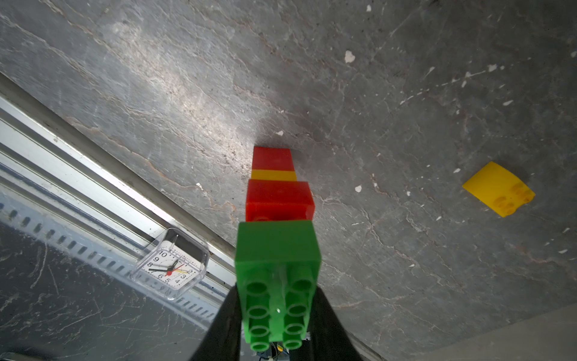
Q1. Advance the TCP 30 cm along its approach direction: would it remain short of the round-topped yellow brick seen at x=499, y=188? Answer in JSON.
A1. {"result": false}

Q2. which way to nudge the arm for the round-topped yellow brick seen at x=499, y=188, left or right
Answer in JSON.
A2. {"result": "right"}

